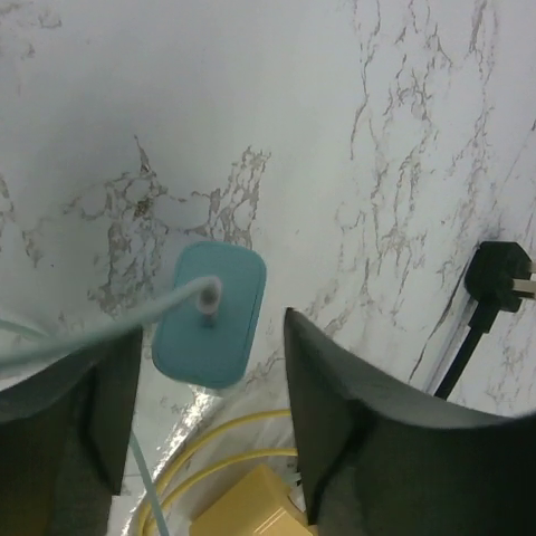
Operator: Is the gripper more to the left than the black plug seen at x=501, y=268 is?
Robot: yes
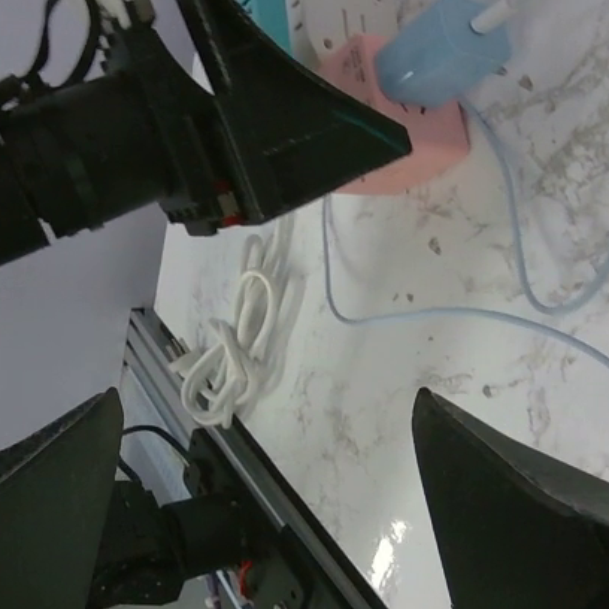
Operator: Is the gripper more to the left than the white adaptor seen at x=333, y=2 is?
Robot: yes
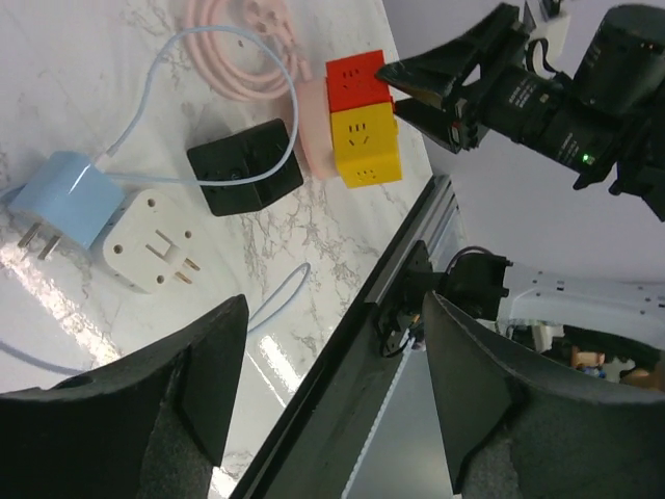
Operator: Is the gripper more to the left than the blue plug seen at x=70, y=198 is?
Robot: no
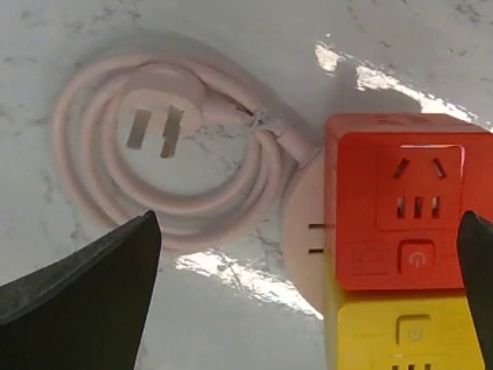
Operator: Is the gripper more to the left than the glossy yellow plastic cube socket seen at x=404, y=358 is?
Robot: yes
